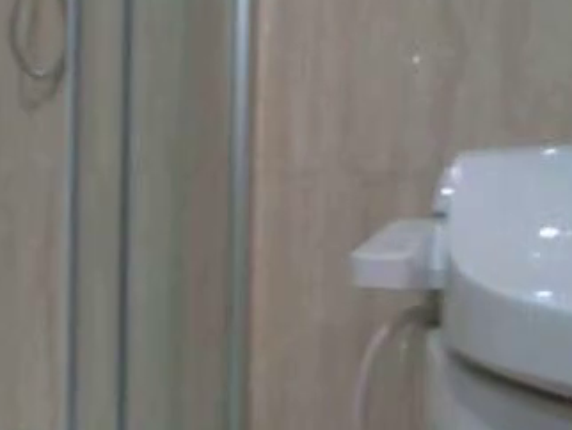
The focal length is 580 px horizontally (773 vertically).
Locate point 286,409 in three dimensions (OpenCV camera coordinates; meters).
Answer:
(0.003, 0.293, 1.140)

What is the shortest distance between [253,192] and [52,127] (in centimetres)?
48.7

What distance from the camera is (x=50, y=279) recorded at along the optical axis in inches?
50.58

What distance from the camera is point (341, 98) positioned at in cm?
113.9

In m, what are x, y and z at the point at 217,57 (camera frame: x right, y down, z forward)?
(-0.134, -0.232, 1.177)

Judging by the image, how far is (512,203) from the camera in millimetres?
611

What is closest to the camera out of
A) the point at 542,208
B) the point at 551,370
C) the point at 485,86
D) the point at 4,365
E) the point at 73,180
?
the point at 551,370

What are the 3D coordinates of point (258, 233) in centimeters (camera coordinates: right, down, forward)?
(-5.4, 2.9, 117.1)

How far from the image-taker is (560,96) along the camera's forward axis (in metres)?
1.038

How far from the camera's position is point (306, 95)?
1.159 metres

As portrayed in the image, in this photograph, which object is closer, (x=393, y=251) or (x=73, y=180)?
(x=393, y=251)

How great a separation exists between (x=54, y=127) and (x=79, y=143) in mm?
626

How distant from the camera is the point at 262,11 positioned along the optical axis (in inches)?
46.85

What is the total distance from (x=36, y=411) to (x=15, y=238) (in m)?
0.298

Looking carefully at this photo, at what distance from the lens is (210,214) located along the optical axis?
3.805 feet

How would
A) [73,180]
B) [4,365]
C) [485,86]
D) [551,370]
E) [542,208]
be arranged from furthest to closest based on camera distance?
[4,365], [485,86], [73,180], [542,208], [551,370]

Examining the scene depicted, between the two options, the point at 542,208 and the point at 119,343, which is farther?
the point at 119,343

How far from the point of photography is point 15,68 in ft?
4.401

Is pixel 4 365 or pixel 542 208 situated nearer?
pixel 542 208

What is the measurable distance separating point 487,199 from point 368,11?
58.0cm

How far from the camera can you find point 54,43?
4.300 ft

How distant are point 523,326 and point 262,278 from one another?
77.7cm

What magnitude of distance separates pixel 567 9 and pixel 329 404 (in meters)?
0.690
